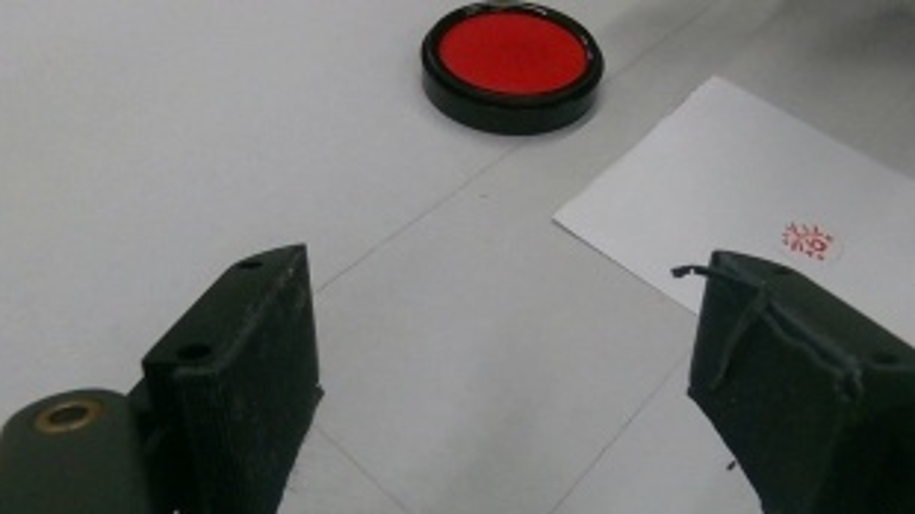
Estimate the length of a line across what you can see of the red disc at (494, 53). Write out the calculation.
True size ≈ 5.5 cm
Opposite edges: (441, 53), (585, 53)
Apparent size = 585 - 441 = 144 px
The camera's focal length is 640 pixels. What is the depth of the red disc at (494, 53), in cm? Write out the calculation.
Distance = focal length * true size / apparent size = 640 * 5.5 / 144 = 24.4 cm
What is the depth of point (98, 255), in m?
0.190
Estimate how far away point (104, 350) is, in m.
0.171
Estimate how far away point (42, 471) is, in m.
0.060
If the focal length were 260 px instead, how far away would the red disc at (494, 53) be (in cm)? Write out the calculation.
Distance = focal length * true size / apparent size = 260 * 5.5 / 144 = 9.9 cm
